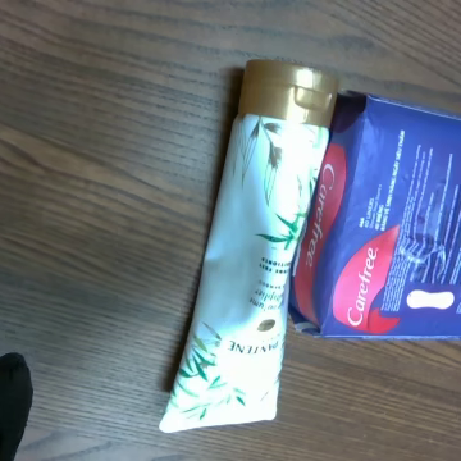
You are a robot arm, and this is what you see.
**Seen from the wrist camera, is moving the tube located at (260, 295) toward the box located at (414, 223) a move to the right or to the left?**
Right.

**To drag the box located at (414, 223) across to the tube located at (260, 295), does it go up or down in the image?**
Down.

